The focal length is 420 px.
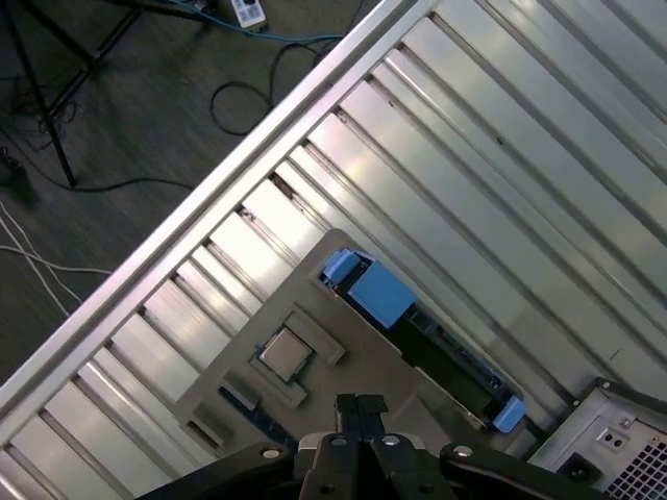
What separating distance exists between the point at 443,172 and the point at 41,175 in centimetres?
126.7

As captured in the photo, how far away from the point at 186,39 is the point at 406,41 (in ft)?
3.530

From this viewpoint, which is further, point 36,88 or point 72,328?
point 36,88

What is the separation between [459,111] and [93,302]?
1.169 feet

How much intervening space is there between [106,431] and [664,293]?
1.626 ft

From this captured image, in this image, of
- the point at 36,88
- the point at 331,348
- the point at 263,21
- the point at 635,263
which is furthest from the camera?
the point at 263,21

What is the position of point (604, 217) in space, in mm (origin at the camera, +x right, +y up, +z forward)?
(240, 33, 359)

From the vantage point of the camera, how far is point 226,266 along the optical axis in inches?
14.06

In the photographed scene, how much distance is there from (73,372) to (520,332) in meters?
0.385

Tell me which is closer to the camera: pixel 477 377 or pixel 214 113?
pixel 477 377

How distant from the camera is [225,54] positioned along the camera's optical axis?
120.8 centimetres

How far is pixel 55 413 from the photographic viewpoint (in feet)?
1.138

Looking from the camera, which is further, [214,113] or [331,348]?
[214,113]

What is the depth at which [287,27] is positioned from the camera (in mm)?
1216

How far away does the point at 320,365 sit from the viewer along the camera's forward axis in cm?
34.2

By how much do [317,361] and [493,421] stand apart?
173 mm

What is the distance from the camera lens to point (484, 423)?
0.643ft

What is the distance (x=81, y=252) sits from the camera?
1.190m

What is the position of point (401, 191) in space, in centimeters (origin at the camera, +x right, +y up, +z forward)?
(6.1, 5.5, 35.8)

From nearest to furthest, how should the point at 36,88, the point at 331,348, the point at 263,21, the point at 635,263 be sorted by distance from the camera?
the point at 331,348 → the point at 635,263 → the point at 36,88 → the point at 263,21

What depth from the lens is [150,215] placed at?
3.918 feet

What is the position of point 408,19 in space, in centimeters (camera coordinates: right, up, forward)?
(6.8, 20.7, 36.1)

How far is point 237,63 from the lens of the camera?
3.966 feet
